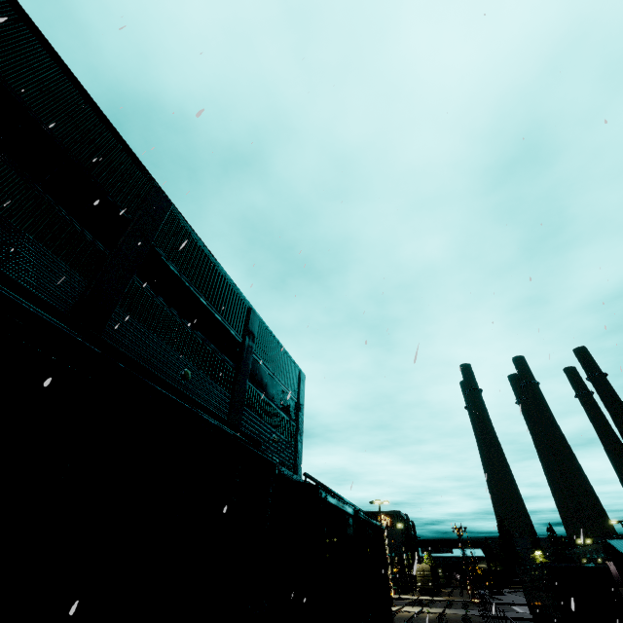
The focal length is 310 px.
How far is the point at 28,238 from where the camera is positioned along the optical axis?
7.89m

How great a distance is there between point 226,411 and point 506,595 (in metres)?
80.2

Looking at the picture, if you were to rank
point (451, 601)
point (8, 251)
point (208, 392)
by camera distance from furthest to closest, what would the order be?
1. point (451, 601)
2. point (208, 392)
3. point (8, 251)

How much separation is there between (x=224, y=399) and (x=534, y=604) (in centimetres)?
2606

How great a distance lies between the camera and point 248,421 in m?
15.9

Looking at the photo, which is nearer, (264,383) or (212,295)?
(212,295)

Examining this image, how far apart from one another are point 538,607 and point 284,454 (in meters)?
19.4

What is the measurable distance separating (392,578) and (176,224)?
71.9m

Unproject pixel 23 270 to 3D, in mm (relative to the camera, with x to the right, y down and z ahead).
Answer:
(-7052, -1014, 7637)

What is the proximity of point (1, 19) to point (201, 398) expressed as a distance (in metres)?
11.5

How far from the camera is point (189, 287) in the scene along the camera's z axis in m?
13.6

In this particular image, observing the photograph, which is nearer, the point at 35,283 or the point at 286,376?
the point at 35,283

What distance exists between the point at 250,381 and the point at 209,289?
5.44m

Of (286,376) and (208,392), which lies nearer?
(208,392)

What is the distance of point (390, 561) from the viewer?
233 ft

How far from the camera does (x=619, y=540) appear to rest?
5284 centimetres

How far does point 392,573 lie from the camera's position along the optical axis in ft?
229

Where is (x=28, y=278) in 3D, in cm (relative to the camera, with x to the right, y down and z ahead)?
(-699, -81, 770)

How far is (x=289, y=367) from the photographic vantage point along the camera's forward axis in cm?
2262

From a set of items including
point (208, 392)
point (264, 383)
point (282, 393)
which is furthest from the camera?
point (282, 393)

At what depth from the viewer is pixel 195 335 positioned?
13297 millimetres

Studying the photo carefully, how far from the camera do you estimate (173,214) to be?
1358 cm

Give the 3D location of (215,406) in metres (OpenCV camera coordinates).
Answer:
(-4.19, 4.15, 13.62)
